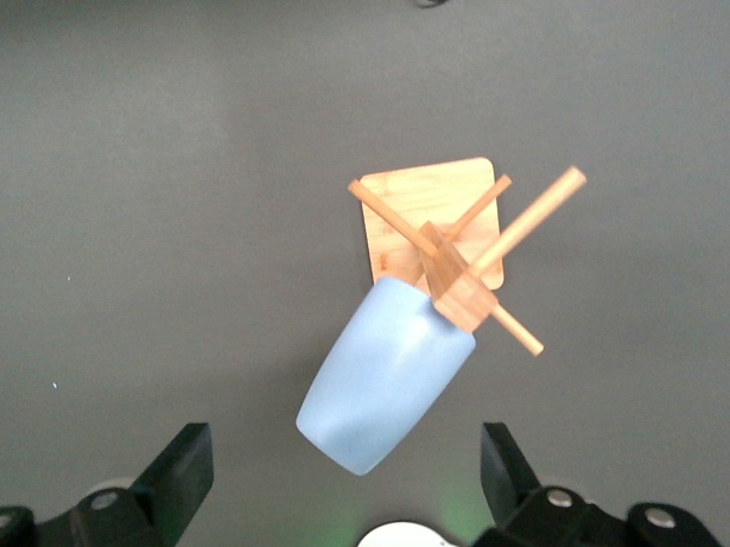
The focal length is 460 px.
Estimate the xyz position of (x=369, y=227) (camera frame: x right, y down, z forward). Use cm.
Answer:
(0.6, -5.7, 56.5)

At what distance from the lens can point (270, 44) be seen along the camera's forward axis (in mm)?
541

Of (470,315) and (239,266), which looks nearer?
(470,315)

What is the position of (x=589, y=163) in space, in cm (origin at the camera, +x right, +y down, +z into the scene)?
(26.8, -13.2, 54.5)

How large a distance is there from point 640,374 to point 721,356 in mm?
101

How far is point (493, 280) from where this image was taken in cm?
56.8

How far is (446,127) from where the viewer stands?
0.547m

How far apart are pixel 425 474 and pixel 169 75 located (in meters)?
0.619

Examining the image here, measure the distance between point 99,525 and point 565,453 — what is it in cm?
64.8

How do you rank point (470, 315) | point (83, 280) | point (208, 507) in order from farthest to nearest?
point (208, 507)
point (83, 280)
point (470, 315)

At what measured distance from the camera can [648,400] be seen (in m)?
0.597

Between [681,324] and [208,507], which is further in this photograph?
[208,507]

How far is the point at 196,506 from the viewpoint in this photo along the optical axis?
0.445 ft

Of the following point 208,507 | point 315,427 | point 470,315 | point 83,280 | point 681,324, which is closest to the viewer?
point 470,315

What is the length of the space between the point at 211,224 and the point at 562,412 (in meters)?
0.523

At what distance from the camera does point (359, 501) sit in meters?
0.655

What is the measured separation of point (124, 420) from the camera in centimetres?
65.4

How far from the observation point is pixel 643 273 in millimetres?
566

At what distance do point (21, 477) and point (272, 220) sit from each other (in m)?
0.554

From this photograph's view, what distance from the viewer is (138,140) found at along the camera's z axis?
0.574 m

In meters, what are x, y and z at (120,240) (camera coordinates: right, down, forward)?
(-0.321, -0.044, 0.601)

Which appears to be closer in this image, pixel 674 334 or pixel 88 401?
pixel 674 334

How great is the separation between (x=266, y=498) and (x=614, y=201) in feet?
2.036
